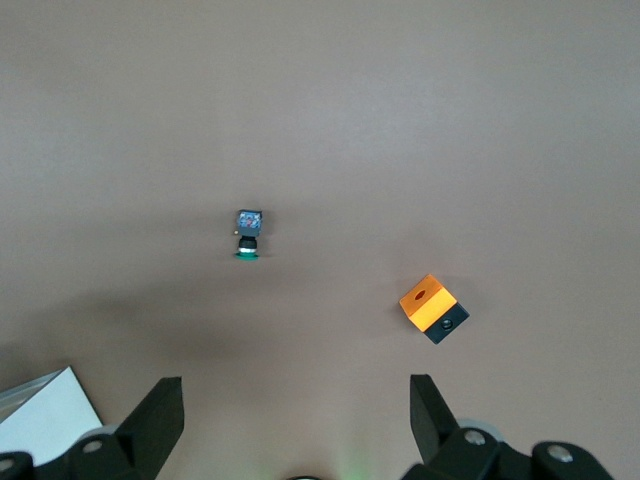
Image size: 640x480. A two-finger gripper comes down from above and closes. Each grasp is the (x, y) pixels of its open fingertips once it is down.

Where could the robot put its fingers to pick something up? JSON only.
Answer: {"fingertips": [[234, 231], [267, 235]]}

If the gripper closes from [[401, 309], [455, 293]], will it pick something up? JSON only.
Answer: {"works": true}

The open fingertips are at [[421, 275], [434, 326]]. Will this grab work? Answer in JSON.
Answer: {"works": false, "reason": "finger_hits_object"}

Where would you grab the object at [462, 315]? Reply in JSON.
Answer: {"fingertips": [[413, 328], [455, 290]]}

